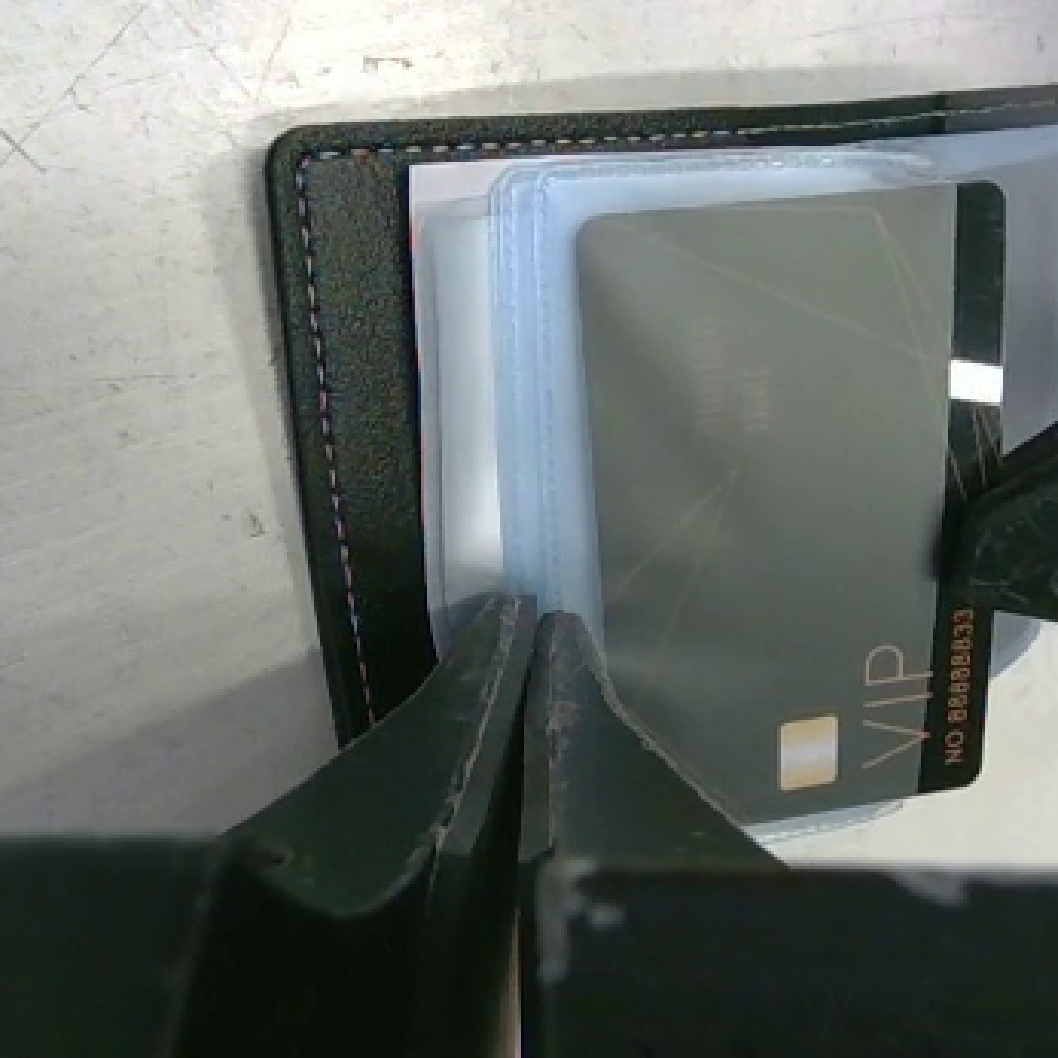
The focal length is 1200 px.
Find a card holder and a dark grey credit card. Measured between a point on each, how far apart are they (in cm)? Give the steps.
Card holder: pixel (339, 178), depth ≈ 13.0 cm
Dark grey credit card: pixel (794, 434), depth ≈ 15.0 cm
Gap in the image plane ≈ 5.9 cm
Depth gap = 15.0 − 13.0 = 2.0 cm
Total distance = √(gap in the image plane² + depth gap²) = √(5.9² + 2.0²) = 6.2 cm
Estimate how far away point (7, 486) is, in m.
0.12
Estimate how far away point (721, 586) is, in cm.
15.1
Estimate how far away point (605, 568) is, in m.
0.15
